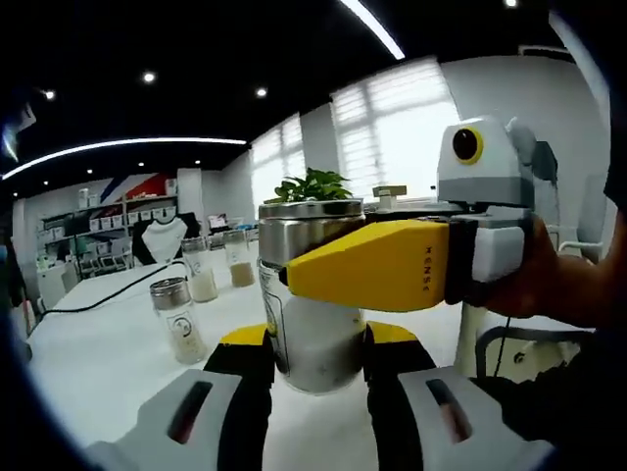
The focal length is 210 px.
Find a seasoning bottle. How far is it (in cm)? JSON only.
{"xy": [172, 303], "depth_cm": 15.2}
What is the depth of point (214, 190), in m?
4.92
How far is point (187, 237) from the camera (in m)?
1.02
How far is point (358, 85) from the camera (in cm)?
230.5
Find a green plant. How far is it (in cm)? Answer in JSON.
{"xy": [320, 185], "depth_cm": 100.1}
